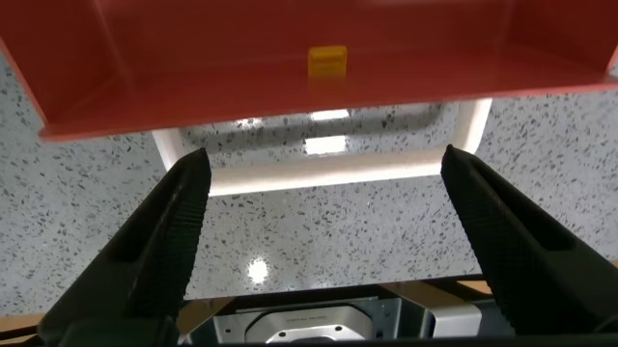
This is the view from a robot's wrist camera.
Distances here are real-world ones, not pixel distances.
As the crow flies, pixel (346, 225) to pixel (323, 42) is 11.9 centimeters.
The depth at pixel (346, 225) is 21.4 centimeters.
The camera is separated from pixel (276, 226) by 20.9 centimeters.
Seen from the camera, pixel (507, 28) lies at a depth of 14.8 centimeters.
